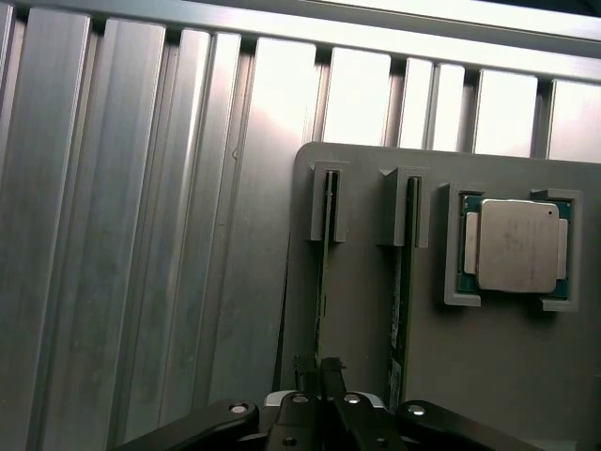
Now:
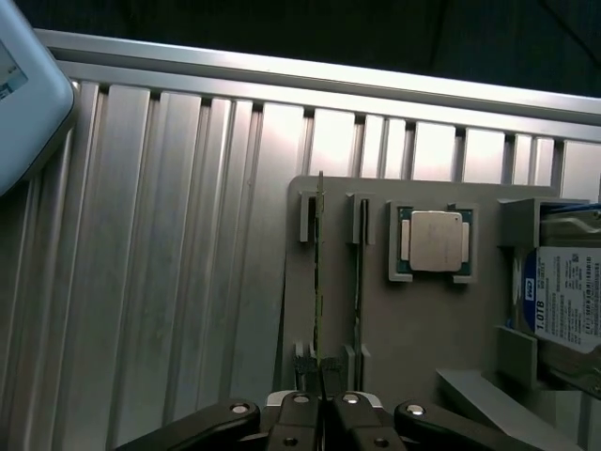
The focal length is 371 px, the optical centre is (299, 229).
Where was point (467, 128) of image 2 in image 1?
[554, 80]
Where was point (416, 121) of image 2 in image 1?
[480, 69]
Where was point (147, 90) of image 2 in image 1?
[86, 16]
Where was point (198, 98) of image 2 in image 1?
[161, 29]
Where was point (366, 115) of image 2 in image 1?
[408, 58]
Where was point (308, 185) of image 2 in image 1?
[325, 156]
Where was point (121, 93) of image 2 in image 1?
[47, 20]
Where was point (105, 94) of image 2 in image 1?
[23, 22]
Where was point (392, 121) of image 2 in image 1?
[444, 68]
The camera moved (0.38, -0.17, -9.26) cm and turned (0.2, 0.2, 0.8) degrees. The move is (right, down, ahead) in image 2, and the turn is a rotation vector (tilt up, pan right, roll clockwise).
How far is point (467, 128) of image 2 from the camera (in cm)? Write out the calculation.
Same point in image 1: (554, 80)
Lens distortion: small
With the camera's turn undone = (554, 80) rotated by (-0.2, -0.2, -0.8) degrees = (550, 78)
Shift in x = 550 − 467 = 83 px
Pixels from centre = 550 − 299 = 251 px
Depth = (focal length × move right − pixels from centre × move ahead) / shift = (371 × 0.38 − 251 × (-9.26)) / 83 = (140.98 − (-2324.26)) / 83 = 2465.24 / 83 = 29.7 cm
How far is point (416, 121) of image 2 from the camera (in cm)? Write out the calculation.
Same point in image 1: (480, 69)
Lens distortion: small
With the camera's turn undone = (480, 69) rotated by (-0.2, -0.2, -0.8) degrees = (476, 68)
Shift in x = 476 − 416 = 60 px
Pixels from centre = 476 − 299 = 177 px
Depth = (focal length × move right − pixels from centre × move ahead) / shift = (371 × 0.38 − 177 × (-9.26)) / 60 = (140.98 − (-1639.02)) / 60 = 1780 / 60 = 29.7 cm
